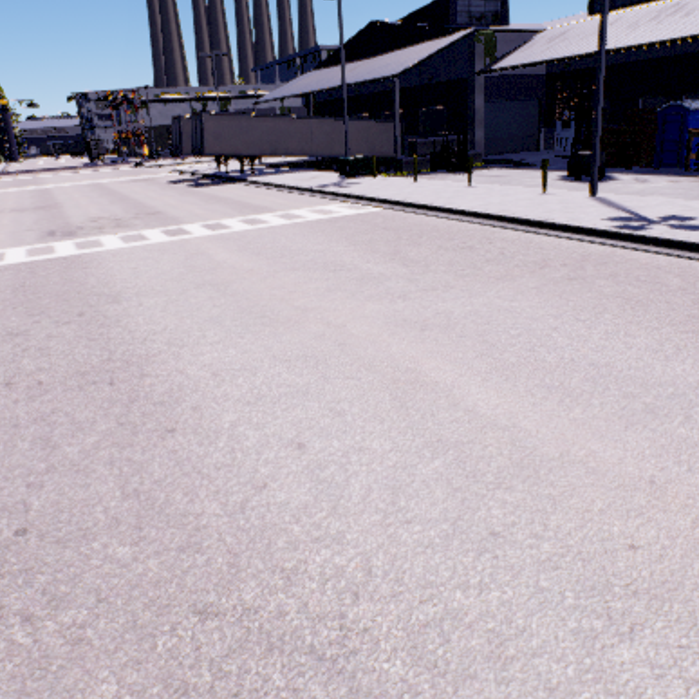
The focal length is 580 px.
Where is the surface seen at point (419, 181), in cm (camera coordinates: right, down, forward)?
(335, -817, 2726)

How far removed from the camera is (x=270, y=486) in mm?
5375

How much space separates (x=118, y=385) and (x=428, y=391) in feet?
13.3

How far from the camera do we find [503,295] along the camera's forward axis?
1040 centimetres

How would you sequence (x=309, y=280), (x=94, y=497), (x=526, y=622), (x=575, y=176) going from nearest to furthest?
(x=526, y=622) < (x=94, y=497) < (x=309, y=280) < (x=575, y=176)

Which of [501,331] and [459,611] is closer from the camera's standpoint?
[459,611]

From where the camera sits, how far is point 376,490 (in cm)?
525

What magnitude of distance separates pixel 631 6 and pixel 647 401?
38.1 meters

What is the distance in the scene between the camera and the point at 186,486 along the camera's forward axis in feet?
17.8

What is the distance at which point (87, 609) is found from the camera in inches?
163

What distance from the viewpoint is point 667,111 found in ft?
85.2

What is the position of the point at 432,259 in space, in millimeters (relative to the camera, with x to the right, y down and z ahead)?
(1895, -2143, 13298)

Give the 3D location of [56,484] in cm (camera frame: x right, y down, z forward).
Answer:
(-280, 127, 555)

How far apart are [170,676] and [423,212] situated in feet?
57.7

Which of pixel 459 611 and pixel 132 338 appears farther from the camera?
pixel 132 338

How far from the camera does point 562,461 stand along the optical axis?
18.2 ft

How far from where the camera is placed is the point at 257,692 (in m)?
3.53

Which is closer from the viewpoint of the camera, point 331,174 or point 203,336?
point 203,336

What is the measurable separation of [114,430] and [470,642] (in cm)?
440

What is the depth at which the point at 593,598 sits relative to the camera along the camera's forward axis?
4.07 m

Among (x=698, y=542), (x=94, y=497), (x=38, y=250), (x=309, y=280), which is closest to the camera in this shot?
(x=698, y=542)

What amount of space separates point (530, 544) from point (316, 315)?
605cm

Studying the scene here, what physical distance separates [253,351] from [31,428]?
3069 mm
